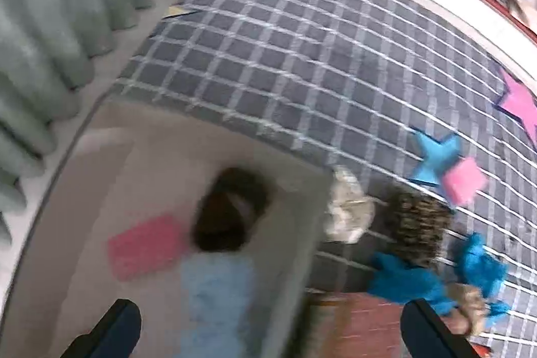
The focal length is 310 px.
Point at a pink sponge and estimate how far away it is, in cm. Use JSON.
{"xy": [146, 245], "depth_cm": 26.4}
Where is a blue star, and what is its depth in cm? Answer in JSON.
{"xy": [435, 156], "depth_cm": 37.4}
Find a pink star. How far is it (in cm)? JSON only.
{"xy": [526, 105], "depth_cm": 45.2}
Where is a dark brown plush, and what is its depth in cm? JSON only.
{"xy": [230, 212], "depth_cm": 24.0}
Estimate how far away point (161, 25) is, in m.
0.350
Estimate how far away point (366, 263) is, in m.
0.322
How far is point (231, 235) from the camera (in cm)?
24.9
